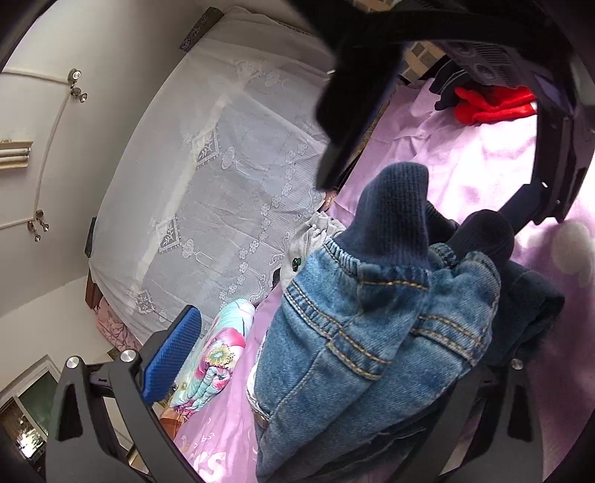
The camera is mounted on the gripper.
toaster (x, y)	not found
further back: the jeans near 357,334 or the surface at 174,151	the surface at 174,151
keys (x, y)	not visible
